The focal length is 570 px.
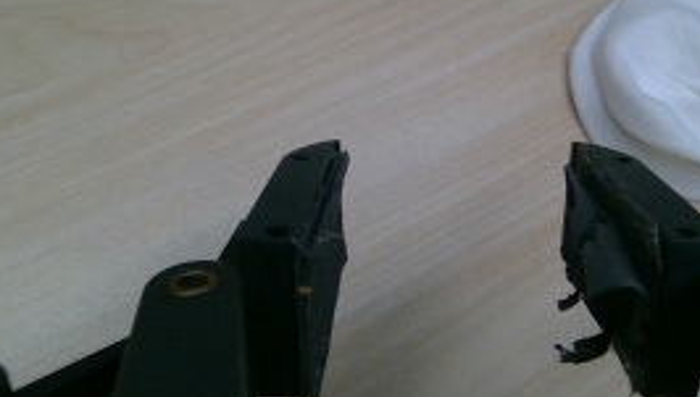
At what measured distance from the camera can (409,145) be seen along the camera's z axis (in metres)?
0.154

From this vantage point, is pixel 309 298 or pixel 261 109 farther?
pixel 261 109

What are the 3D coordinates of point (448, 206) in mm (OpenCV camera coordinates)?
(26, 2, 146)

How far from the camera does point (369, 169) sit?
149 mm

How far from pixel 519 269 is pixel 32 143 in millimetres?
122

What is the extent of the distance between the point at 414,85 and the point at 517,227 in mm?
51

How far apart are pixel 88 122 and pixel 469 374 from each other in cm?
11.1

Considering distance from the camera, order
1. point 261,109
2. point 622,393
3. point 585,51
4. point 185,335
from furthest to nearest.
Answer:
point 585,51
point 261,109
point 622,393
point 185,335

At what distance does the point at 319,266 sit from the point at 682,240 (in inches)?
1.87

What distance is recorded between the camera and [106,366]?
2.81 inches

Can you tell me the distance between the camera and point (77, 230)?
136 millimetres

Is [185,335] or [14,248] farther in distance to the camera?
[14,248]

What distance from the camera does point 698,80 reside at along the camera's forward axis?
0.528 feet

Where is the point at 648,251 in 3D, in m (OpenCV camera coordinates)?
(0.039, 0.007, 0.071)

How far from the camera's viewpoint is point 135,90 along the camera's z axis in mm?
155

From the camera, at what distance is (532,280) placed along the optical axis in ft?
0.453

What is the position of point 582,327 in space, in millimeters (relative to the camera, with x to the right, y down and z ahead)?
(56, 31, 133)

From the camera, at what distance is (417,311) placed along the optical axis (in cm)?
13.2

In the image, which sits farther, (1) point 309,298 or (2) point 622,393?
(2) point 622,393

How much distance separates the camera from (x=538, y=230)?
0.475 ft

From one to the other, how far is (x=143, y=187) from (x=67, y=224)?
18 millimetres

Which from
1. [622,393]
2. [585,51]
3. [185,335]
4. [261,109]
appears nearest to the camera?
[185,335]

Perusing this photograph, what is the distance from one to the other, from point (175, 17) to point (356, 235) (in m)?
0.086
